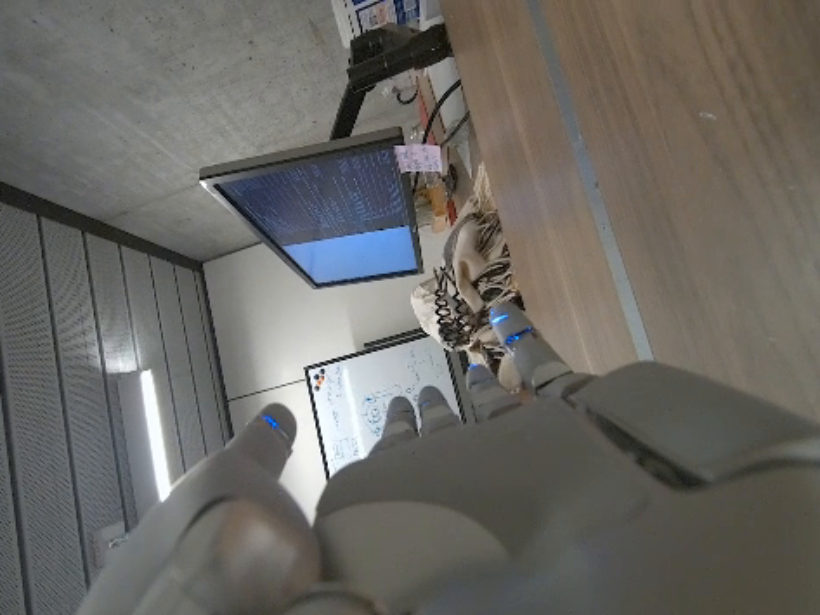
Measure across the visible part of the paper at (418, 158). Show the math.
Real span ~ 7.5 cm
Edge pixels: (397, 158), (441, 158)
Span in pixels = 441 - 397 = 44 px
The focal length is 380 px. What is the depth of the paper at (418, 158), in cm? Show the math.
Depth = focal length * real span / span in pixels = 380 * 7.5 / 44 = 64.8 cm
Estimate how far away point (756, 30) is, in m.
0.12
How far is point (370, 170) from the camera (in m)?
0.70
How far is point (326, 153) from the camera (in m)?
0.65
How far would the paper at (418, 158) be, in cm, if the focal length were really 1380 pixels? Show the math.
Depth = focal length * real span / span in pixels = 1380 * 7.5 / 44 = 235.2 cm
